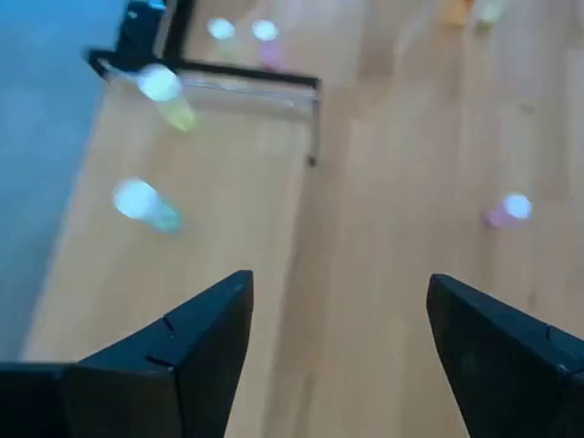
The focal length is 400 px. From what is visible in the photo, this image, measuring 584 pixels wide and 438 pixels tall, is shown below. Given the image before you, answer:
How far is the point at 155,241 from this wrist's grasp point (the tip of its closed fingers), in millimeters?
258

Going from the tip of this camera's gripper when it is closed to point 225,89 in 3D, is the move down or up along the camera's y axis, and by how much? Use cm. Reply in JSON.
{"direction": "up", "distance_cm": 13.8}

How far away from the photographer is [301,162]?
345mm

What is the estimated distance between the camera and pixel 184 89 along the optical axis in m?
0.367

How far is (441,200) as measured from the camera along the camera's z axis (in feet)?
1.579

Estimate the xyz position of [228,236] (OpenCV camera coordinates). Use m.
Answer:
(-0.053, 0.015, 0.331)

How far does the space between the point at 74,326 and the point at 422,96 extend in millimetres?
472

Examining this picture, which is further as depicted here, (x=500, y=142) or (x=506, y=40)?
(x=506, y=40)

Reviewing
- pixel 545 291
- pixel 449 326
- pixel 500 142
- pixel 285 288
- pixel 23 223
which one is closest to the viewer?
pixel 449 326

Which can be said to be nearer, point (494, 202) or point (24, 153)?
point (494, 202)

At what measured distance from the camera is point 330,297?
45.9 cm

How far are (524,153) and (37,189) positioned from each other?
4.812 feet

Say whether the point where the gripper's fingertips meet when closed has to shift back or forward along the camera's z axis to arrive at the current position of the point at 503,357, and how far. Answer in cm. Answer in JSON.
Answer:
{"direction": "back", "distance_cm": 4.0}

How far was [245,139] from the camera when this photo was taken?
352mm

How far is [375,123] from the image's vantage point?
0.511 meters

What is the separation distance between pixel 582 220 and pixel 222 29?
520 millimetres

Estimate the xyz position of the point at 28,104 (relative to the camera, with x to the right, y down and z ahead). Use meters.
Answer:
(-0.962, -0.420, 1.467)

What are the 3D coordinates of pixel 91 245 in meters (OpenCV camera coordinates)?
(-0.167, 0.022, 0.333)

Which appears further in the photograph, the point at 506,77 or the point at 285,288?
the point at 506,77

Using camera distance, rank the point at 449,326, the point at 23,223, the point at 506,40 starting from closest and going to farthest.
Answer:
the point at 449,326, the point at 506,40, the point at 23,223

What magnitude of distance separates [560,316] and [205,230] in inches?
16.24

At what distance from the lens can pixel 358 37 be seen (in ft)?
1.789

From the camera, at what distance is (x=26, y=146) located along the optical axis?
142.0cm

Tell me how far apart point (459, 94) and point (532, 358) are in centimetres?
52.7

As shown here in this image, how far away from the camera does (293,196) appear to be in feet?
1.108

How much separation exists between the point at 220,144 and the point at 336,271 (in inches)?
8.16

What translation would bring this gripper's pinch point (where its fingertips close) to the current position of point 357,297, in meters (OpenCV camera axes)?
(0.062, 0.072, 0.349)
